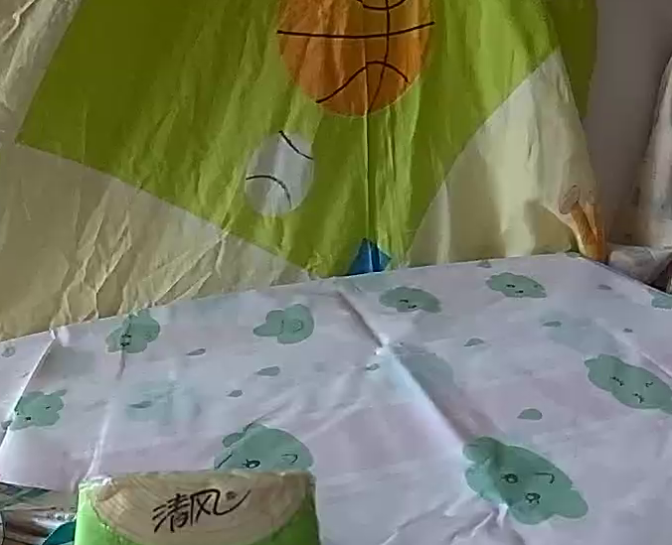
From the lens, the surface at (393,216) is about 54 cm away.
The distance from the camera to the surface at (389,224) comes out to 54 cm.
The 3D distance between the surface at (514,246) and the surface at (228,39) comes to 31 cm.
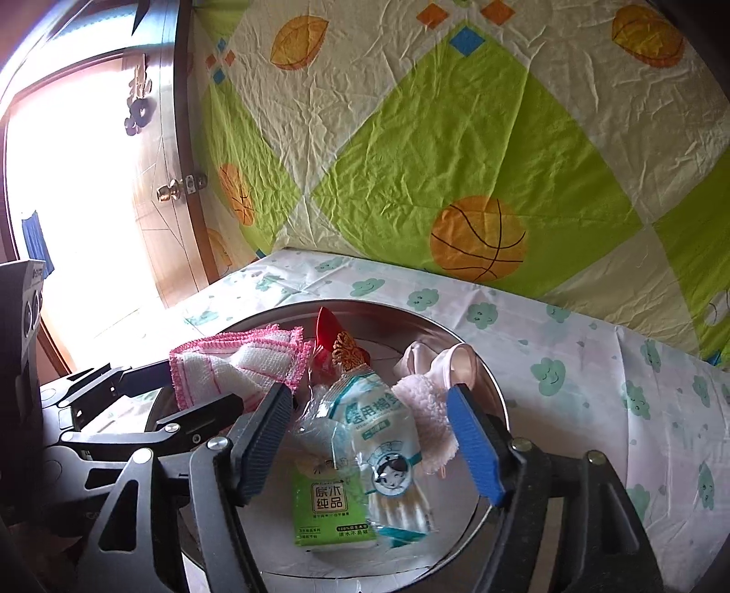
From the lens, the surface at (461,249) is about 40 cm away.
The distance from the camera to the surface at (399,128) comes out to 33 cm.
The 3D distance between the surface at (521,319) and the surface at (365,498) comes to 32 cm.
